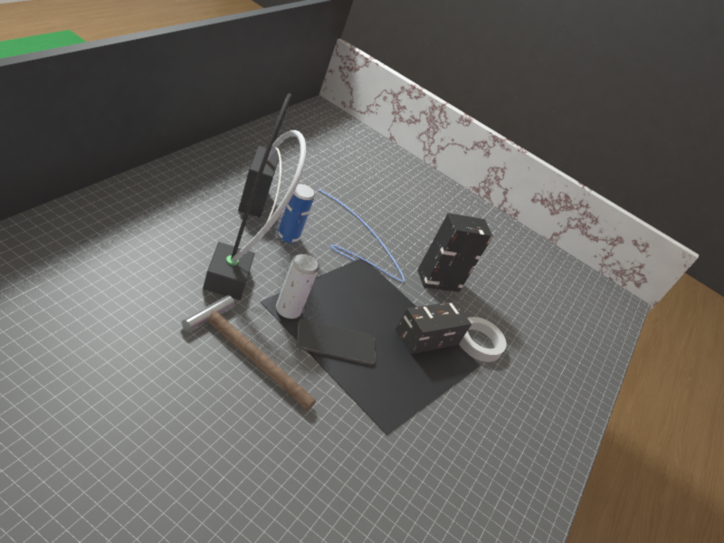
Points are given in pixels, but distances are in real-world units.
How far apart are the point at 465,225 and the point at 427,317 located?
23.8 centimetres

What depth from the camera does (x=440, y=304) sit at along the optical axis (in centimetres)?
137.9

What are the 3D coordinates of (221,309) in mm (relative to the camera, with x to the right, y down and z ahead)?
(-266, 71, 1227)

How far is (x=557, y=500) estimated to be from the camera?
3.911 ft

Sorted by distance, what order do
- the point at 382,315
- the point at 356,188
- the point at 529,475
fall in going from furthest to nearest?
the point at 356,188
the point at 382,315
the point at 529,475

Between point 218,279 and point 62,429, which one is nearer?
point 62,429

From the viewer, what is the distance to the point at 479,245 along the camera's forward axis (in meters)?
1.455

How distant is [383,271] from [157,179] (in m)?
0.555

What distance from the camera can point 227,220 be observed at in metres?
1.458

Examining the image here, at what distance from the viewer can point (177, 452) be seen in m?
1.010

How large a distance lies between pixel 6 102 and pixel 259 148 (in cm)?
54.2

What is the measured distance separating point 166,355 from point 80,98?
0.514m

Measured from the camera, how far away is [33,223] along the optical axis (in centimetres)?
125.4

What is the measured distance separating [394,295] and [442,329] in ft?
0.575

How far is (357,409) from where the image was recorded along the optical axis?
119.0 centimetres

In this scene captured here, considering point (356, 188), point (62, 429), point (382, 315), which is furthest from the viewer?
point (356, 188)

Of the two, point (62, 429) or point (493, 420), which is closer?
point (62, 429)

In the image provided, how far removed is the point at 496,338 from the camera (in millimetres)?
1447

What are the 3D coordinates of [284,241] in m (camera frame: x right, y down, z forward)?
(-0.174, -0.068, 1.463)

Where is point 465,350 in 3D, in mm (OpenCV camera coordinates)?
(224, 171, 1403)

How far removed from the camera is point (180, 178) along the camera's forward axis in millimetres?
1511

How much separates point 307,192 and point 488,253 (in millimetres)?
565
